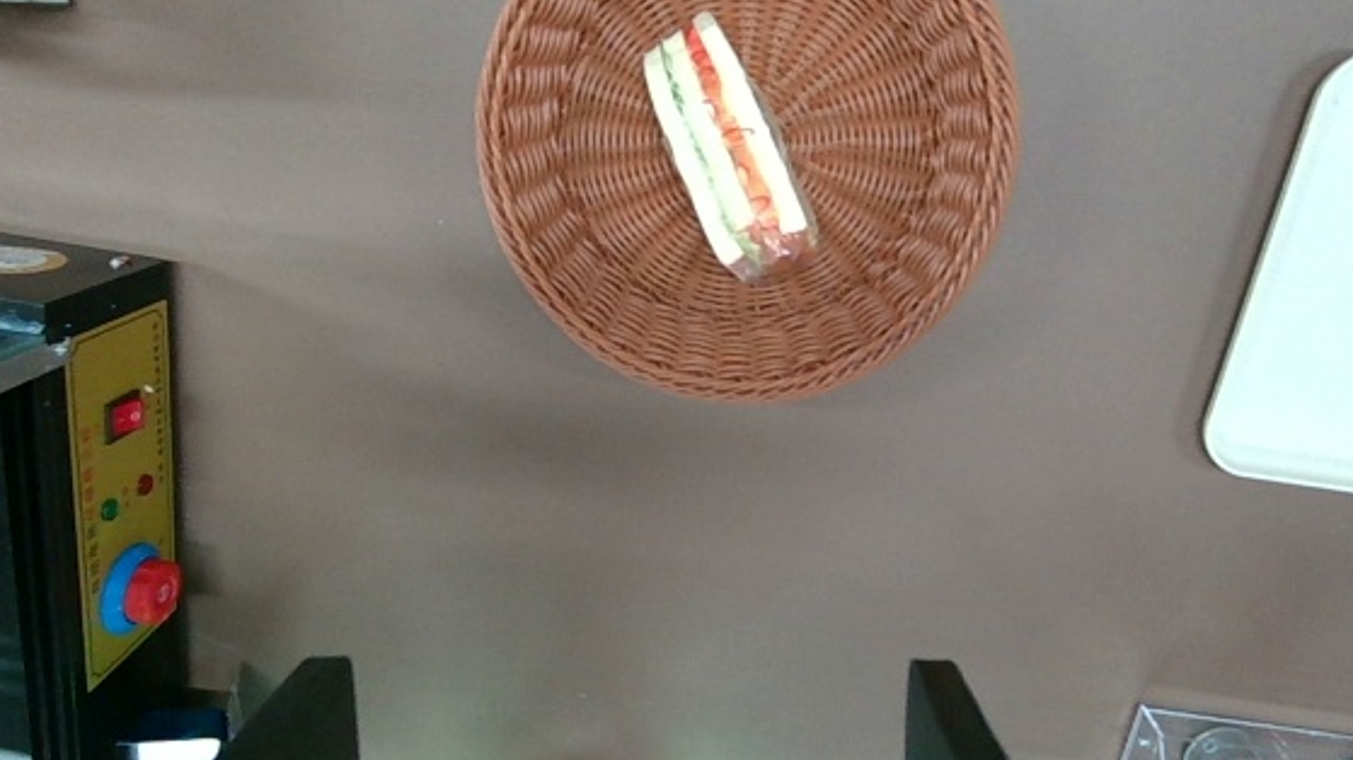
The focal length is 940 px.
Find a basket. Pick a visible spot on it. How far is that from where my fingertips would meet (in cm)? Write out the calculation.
Where the fingertips would meet: at (638, 674), depth ≈ 16.3 cm
Basket: at (582, 240), depth ≈ 56.9 cm
Ahead = object depth - fingertip depth = 56.9 - 16.3 = 40.6 cm
Right of the fingertips ≈ -6.4 cm
Down from the fingertips ≈ -13.3 cm
Total distance = √(ahead² + right² + down²) = √(40.6² + (-6.4)² + (-13.3)²) = 43.2 cm
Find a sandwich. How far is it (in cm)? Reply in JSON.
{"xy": [729, 146], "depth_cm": 47.0}
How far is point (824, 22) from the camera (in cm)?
52.6
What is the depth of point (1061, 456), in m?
0.62
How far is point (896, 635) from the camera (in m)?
0.67
